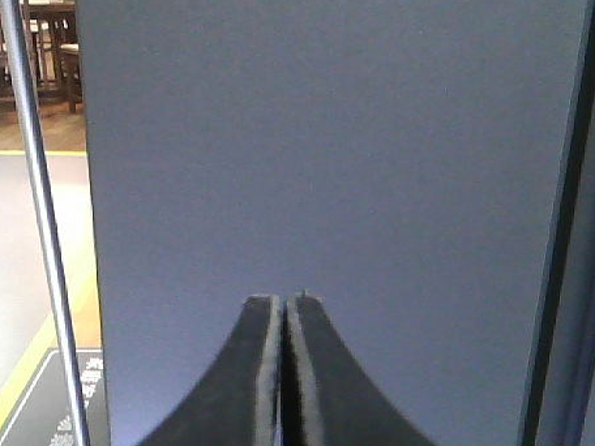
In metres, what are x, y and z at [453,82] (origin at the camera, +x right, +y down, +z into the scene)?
(0.123, -0.111, 0.509)

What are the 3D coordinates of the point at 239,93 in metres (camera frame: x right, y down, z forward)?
(-0.046, -0.103, 0.504)

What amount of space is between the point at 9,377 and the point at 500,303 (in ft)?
4.816

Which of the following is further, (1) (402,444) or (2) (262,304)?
(2) (262,304)

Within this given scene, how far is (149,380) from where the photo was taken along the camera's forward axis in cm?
58.5

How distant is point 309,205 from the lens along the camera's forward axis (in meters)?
0.539

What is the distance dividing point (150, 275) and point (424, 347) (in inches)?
9.85

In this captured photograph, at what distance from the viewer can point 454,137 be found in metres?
0.525

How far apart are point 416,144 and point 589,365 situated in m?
0.266

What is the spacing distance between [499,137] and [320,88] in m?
0.152

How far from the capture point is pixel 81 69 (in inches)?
19.40

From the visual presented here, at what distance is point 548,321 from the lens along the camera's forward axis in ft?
1.957

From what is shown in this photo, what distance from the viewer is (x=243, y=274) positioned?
55.7cm

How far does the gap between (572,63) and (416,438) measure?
49.6 centimetres

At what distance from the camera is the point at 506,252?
0.563 metres

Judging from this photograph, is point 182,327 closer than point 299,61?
No

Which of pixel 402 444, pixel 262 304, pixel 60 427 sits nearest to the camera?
pixel 402 444

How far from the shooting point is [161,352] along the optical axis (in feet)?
1.891

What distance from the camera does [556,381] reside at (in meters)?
0.615

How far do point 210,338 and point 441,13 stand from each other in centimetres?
33.3

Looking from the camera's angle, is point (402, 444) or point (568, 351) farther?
point (568, 351)

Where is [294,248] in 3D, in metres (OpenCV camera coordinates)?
(-0.003, 0.022, 0.552)

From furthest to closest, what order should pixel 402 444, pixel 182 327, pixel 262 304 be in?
pixel 182 327 → pixel 262 304 → pixel 402 444
